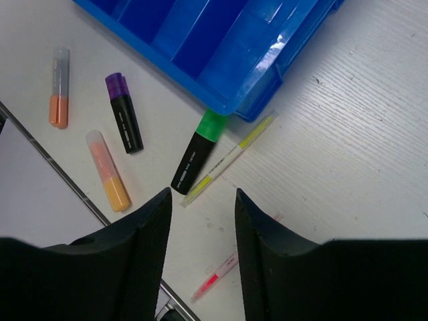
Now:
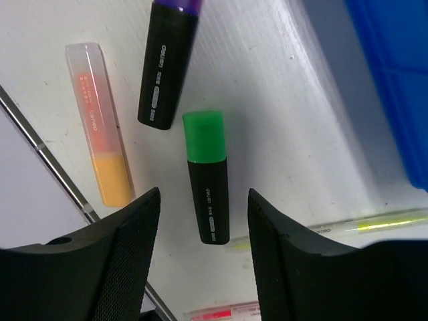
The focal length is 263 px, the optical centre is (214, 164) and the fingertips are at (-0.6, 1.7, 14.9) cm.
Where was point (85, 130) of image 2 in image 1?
[98, 170]
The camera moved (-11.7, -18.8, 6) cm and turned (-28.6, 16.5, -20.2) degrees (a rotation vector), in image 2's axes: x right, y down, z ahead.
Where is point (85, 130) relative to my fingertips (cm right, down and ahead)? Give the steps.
Same point in image 1: (98, 170)
Lens distortion: small
With the camera's turn undone = (98, 170) rotated by (28.6, -16.5, 20.2) degrees = (-9, -65)
Disparity in y = -65 - 130 = -195 px
Pixels from centre = -65 - 164 = -229 px
Depth = (focal length * move down - pixels from centre * move ahead) / disparity = (263 * (-18.8) - (-229) * 6) / (-195) = (-4944.4 - (-1374)) / (-195) = -3570.4 / (-195) = 18.3 cm
Right of the camera = (x - centre x) * depth / focal length = (85 - 214) * 18.3 / 263 = -9.0 cm
Down from the camera = (y - centre y) * depth / focal length = (130 - 164) * 18.3 / 263 = -2.4 cm
From the fingertips = (right, down, depth) - fingertips = (-9.0, -2.4, 18.3) - (-0.6, 1.7, 14.9) = (-8.4, -4.1, 3.4) cm
Between the fingers? no
